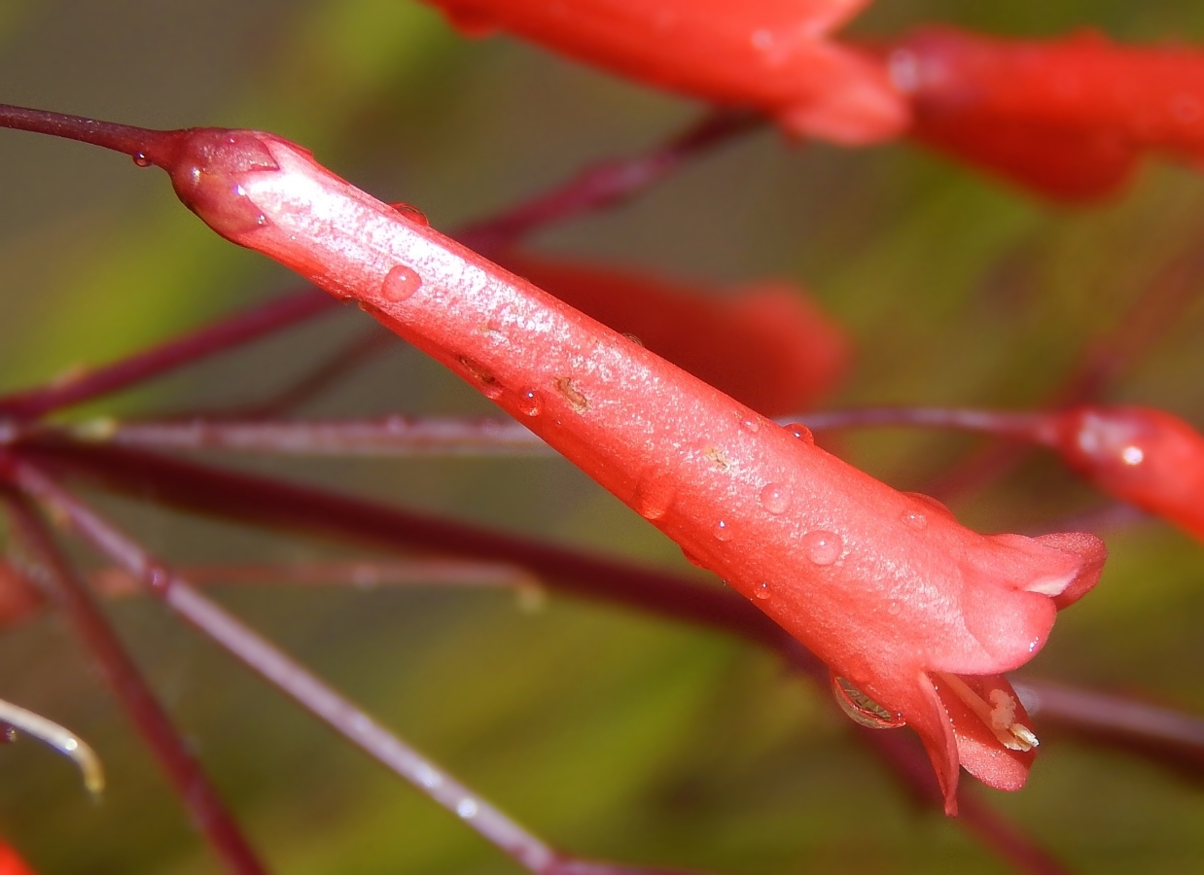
If I'm looking through this camera, how far away is the pinkish flower segment at pixel (690, 464) in cm? Format: JSON
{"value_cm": 4.5}
How far from the camera would you say the pale stamen filament at pixel (993, 713) is in cm? Format: JSON
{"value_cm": 4.7}
What's the range from the camera to the spot at (640, 375) in cm? Format: JSON
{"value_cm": 4.5}
Give me the depth of the spot at (465, 334). Answer in cm. Format: JSON
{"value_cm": 4.5}
For this image, determine the depth of the spot at (615, 8). Answer in cm. Format: JSON
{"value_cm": 6.0}
I want to know how far the spot at (273, 206) is from the camera. Answer in cm. Format: JSON
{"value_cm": 4.5}
